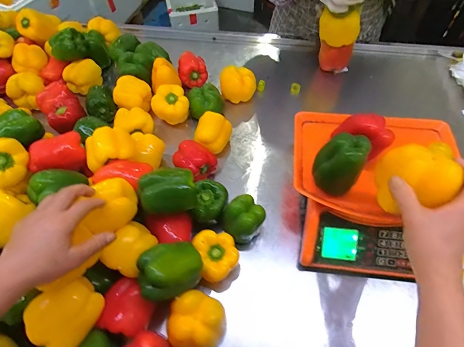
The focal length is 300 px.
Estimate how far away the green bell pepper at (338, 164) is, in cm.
47.3
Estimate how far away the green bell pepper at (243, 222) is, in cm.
55.9
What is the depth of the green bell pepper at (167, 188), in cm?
51.9
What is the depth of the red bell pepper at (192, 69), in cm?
82.0
